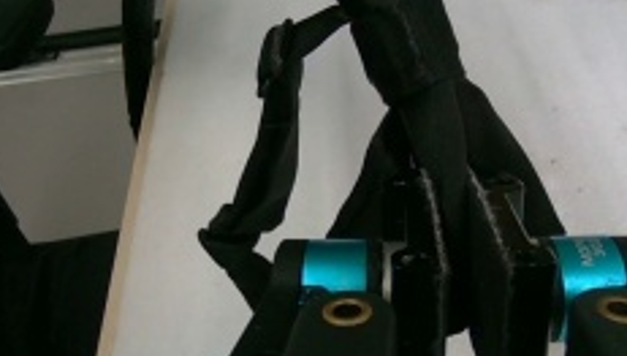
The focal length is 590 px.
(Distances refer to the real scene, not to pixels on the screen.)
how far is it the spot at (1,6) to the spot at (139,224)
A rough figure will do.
Roughly 27 centimeters.
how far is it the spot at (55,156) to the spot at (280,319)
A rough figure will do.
Roughly 144 centimeters.
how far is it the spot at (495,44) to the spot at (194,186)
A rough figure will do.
Roughly 19 centimeters.
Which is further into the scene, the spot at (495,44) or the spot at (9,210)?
The spot at (9,210).
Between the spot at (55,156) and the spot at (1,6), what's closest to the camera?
The spot at (1,6).
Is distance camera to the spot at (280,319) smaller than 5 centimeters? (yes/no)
No.
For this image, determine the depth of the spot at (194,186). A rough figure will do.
Roughly 32 centimeters.
